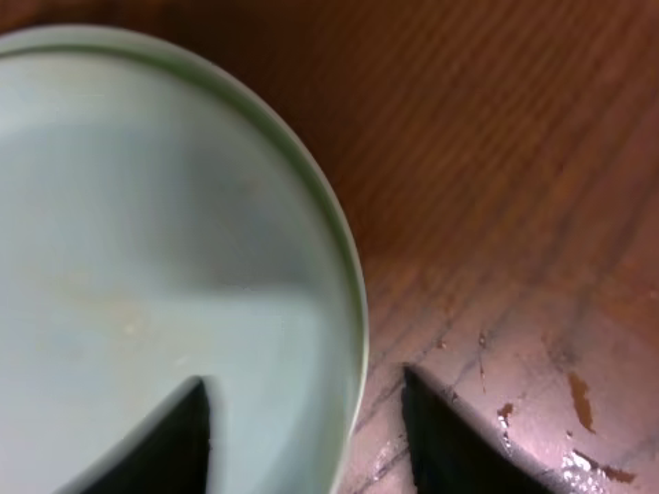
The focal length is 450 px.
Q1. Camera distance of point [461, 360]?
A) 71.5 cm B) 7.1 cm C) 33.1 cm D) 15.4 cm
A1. D

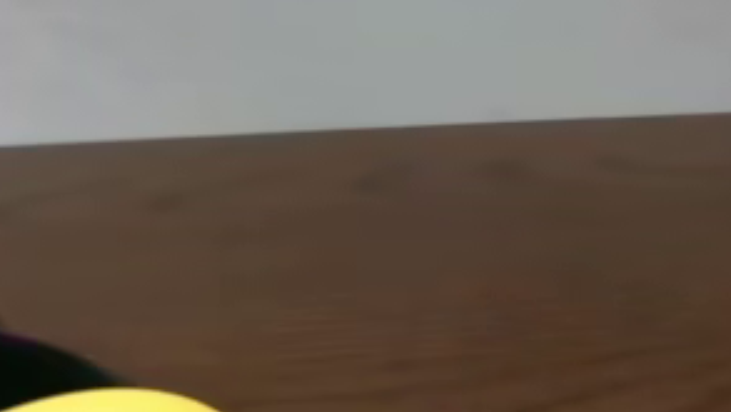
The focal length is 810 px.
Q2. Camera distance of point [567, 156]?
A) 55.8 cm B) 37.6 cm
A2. A

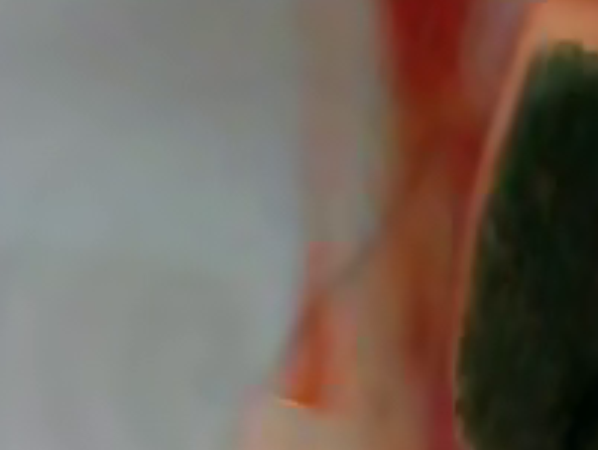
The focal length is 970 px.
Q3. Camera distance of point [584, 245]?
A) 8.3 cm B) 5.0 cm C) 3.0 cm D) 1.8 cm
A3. A

